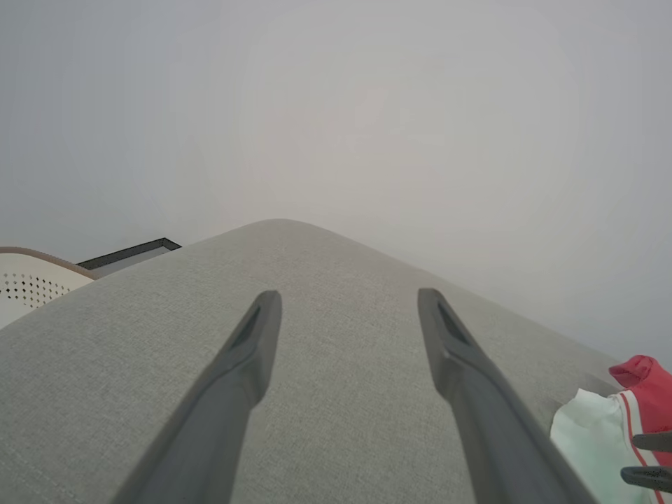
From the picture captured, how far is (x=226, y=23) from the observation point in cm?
70.2

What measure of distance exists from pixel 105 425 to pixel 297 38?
27.09 inches

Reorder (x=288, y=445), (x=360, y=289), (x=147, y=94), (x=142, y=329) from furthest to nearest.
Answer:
(x=147, y=94)
(x=360, y=289)
(x=142, y=329)
(x=288, y=445)

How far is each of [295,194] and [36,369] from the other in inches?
23.74

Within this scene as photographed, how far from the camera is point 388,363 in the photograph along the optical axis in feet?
1.030

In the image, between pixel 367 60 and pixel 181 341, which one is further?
pixel 367 60

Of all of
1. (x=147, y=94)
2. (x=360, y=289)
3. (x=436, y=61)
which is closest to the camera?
(x=360, y=289)

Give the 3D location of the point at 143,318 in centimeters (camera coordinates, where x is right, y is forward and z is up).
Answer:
(-17.0, 31.3, -5.9)

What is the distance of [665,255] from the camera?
57.9 cm

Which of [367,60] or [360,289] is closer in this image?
[360,289]

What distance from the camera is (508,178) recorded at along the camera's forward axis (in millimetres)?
626

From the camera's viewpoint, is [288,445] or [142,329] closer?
[288,445]

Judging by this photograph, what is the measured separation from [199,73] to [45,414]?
0.746m

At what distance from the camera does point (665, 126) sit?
1.668 ft

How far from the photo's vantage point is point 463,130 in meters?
0.621

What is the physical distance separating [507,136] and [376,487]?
1.930 feet

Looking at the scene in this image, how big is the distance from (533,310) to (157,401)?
2.302ft

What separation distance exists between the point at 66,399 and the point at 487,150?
26.19 inches

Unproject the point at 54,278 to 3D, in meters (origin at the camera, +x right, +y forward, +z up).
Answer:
(-0.566, 0.706, -0.054)

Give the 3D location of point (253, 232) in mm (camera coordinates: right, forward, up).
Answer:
(-112, 473, 26)

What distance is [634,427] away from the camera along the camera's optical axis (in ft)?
0.970

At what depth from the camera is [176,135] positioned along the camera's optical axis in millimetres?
859

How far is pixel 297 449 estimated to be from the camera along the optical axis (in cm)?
24.5
